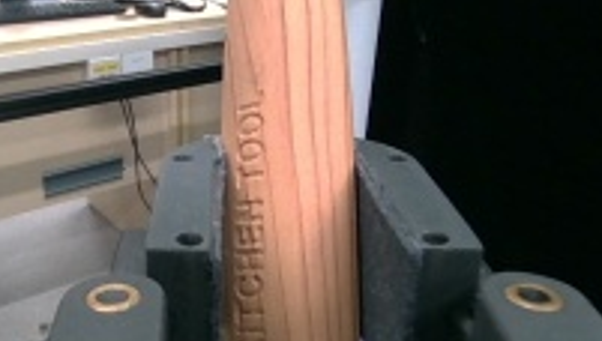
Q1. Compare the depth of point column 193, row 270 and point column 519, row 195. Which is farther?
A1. point column 519, row 195

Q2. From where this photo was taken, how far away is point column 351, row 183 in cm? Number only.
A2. 9.5

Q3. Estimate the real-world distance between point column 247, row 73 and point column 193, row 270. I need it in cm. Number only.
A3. 3.2

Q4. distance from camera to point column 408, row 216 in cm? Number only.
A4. 8.3

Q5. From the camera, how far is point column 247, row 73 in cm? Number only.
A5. 9.4

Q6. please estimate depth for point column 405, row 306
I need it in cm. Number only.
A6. 7.9

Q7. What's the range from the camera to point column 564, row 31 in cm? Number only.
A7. 122.8

